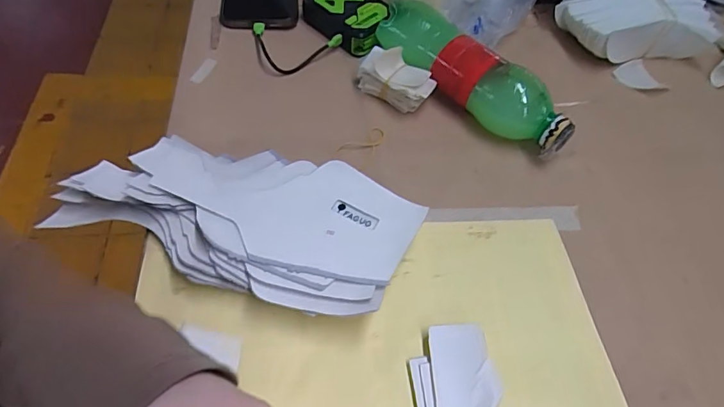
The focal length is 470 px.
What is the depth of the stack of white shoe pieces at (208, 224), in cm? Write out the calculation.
Edges: (61, 180), (394, 271)
Real span ≈ 25.3 cm
Span in pixels = √((394 - 61)² + (271 - 180)²) = 345 px
Depth = focal length · real span / span in pixels = 470 · 25.3 / 345 = 34.5 cm
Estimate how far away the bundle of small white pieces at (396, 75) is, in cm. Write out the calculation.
Edges: (363, 58), (420, 106)
Real span ≈ 7.0 cm
Span in pixels = √((420 - 363)² + (106 - 58)²) = 75 px
Depth = focal length · real span / span in pixels = 470 · 7.0 / 75 = 43.9 cm
